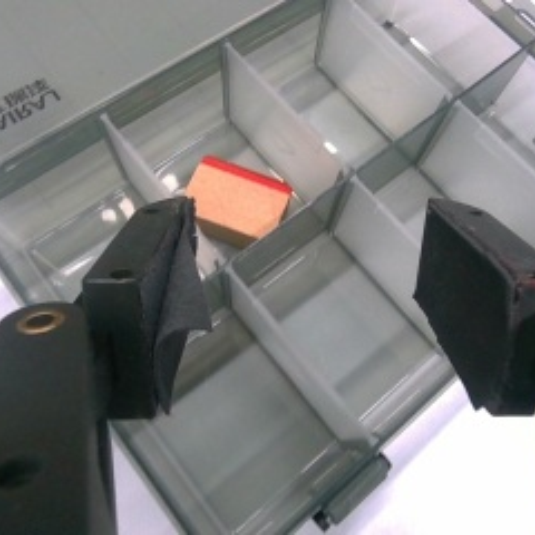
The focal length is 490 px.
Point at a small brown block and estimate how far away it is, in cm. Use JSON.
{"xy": [241, 201], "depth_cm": 17.1}
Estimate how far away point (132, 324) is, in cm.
7.7
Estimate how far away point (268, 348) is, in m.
0.162
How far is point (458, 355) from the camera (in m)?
0.098
